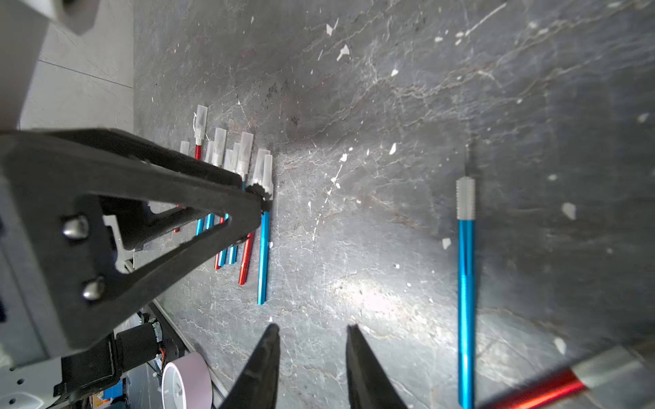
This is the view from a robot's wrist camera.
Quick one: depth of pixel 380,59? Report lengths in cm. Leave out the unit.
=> 15.3
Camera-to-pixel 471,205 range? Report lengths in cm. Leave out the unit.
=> 12.3
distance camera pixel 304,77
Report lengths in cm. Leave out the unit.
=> 19.6
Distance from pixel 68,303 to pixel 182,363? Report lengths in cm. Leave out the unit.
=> 32.8
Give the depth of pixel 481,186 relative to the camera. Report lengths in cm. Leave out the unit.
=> 12.0
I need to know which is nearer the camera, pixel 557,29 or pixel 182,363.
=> pixel 557,29
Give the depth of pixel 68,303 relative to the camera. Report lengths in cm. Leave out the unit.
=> 7.0
